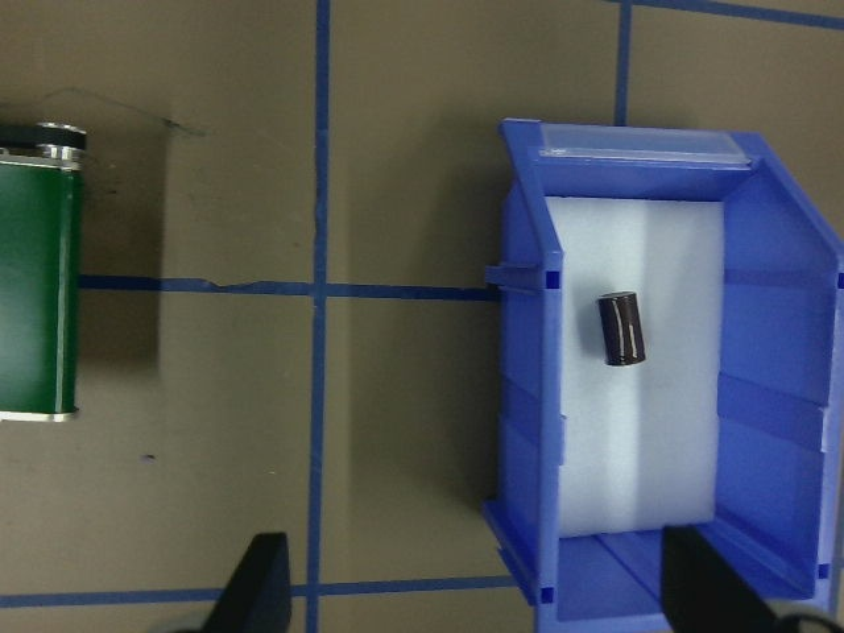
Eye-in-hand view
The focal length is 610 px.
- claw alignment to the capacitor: 132 millimeters to the right; 38 millimeters up
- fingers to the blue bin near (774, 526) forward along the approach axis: 273 millimeters
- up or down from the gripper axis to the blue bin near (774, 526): Down
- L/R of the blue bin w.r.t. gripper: Right
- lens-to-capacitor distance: 454 millimeters
